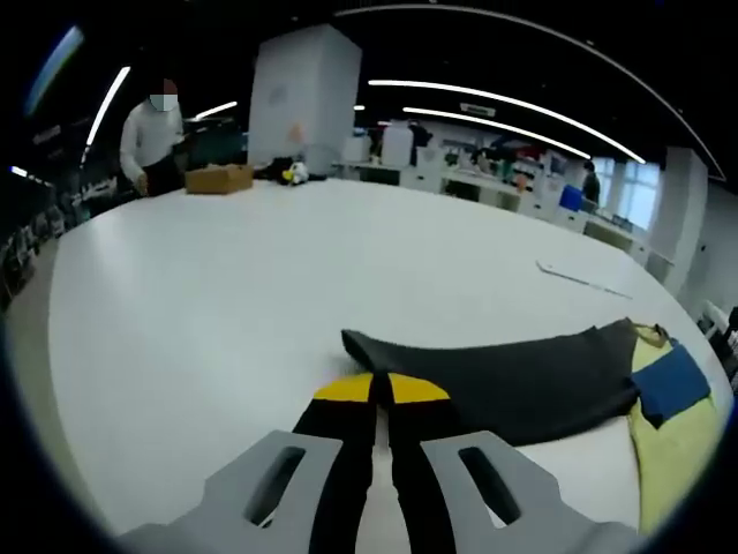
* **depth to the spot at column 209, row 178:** 69.3 cm
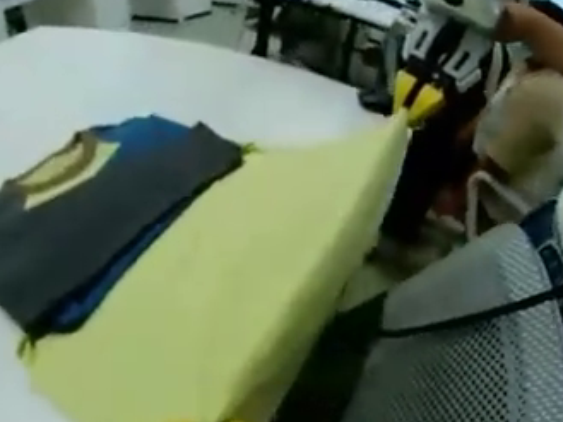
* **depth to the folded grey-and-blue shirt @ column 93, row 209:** 31.1 cm
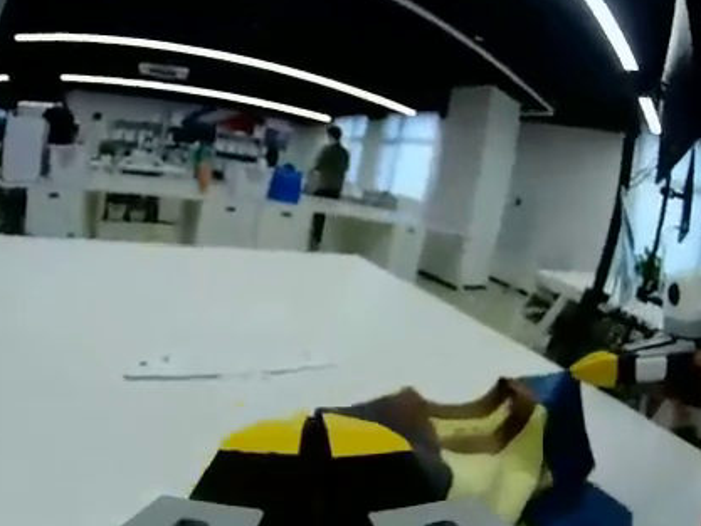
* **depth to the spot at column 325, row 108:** 570.1 cm
